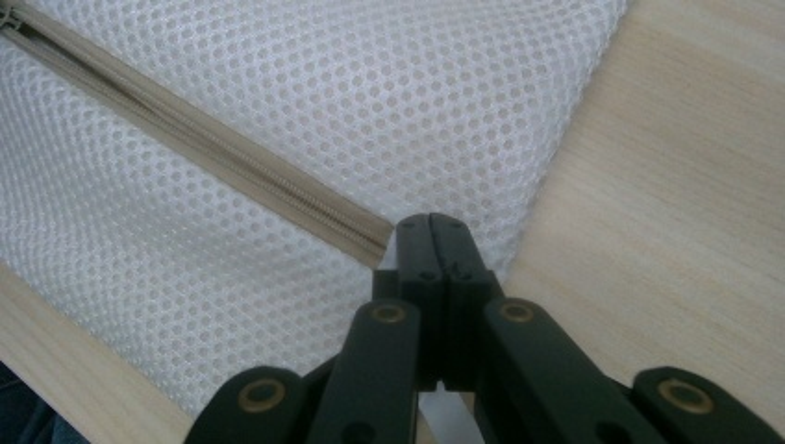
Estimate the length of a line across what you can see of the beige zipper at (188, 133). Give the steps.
Real size ≈ 1.3 cm
Edge pixels: (178, 151), (202, 112)
Size in pixels = √((202 − 178)² + (151 − 112)²) = 46 px
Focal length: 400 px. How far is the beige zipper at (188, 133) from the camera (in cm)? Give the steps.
Distance = focal length × real size / size in pixels = 400 × 1.3 / 46 = 11.3 cm
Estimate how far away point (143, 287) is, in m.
0.11
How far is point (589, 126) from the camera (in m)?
0.11
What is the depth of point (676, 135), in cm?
11.0
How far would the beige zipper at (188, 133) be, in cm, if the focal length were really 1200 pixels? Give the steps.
Distance = focal length × real size / size in pixels = 1200 × 1.3 / 46 = 33.9 cm
